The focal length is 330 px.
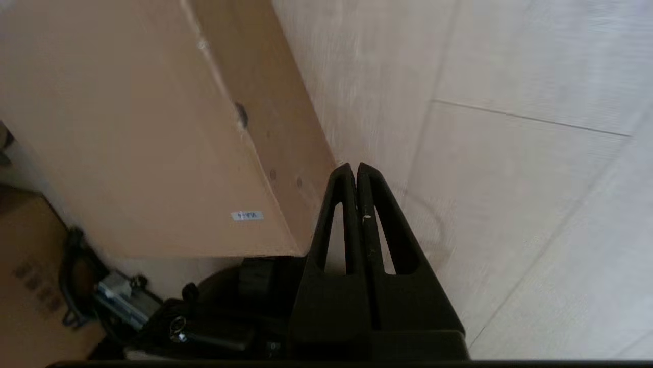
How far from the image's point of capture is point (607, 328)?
49.1cm

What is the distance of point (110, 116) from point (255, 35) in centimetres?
17.4

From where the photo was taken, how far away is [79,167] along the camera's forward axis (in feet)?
1.32

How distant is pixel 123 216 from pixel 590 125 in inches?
22.18

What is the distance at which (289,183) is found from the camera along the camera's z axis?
364 mm

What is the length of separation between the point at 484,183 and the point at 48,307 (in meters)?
1.02

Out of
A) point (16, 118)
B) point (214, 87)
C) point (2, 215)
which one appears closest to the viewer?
point (214, 87)

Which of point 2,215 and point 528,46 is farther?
point 2,215

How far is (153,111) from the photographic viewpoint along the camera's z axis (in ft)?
1.05

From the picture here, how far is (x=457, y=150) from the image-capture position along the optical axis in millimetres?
405

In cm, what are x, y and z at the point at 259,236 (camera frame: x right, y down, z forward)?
(-7.7, 5.7, 36.4)

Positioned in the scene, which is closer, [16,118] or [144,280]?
[16,118]

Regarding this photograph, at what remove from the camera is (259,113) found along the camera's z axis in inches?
12.82

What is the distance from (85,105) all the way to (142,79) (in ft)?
0.31

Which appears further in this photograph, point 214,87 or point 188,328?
point 188,328

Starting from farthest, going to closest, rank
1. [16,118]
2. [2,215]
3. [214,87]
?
[2,215]
[16,118]
[214,87]

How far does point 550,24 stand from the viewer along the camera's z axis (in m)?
0.30

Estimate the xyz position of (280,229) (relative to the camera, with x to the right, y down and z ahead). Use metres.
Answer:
(-0.051, 0.047, 0.350)

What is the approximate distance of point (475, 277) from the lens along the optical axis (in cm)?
51.4

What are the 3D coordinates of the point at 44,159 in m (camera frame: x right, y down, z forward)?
(-0.364, -0.033, 0.415)

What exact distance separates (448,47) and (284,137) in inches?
7.69

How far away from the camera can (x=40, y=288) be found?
0.78 meters

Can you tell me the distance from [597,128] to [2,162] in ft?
3.39
